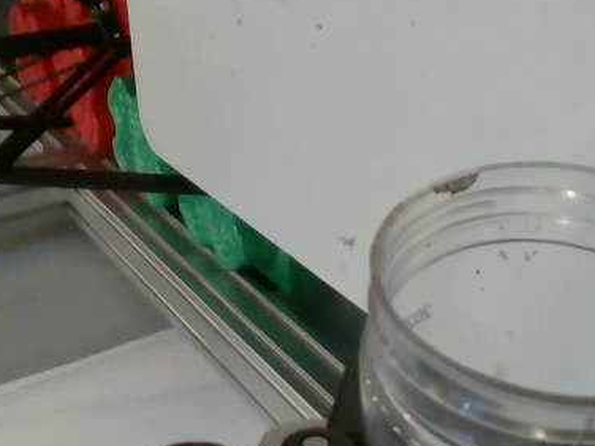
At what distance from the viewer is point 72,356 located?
2.887 ft

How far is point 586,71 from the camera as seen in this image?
36.7 centimetres

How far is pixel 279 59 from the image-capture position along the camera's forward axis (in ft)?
1.852

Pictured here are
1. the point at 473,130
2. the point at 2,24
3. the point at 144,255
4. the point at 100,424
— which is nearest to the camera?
the point at 473,130

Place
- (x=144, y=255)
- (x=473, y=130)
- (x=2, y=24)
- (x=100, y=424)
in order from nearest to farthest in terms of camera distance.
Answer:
1. (x=473, y=130)
2. (x=100, y=424)
3. (x=144, y=255)
4. (x=2, y=24)

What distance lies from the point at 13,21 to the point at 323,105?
0.747 metres

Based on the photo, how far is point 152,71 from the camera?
729 mm

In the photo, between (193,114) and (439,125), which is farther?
(193,114)

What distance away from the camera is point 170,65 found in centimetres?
70.1

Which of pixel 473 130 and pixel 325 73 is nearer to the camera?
pixel 473 130

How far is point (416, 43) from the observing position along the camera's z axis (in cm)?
45.1

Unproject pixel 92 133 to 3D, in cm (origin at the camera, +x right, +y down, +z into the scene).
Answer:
(-21.9, -9.6, 103.7)

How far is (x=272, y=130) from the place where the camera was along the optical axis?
1.946 ft

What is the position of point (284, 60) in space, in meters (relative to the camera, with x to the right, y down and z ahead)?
(-0.008, -0.095, 0.560)

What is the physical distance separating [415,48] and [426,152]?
51mm

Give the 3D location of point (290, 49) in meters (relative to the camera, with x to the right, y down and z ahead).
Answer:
(-0.004, -0.100, 0.551)

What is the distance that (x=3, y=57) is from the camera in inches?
33.29

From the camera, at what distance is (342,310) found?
886mm

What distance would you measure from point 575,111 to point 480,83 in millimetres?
55

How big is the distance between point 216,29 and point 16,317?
438mm

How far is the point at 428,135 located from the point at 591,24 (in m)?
0.117

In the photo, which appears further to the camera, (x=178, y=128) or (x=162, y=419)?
(x=162, y=419)

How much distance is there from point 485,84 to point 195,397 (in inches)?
19.24
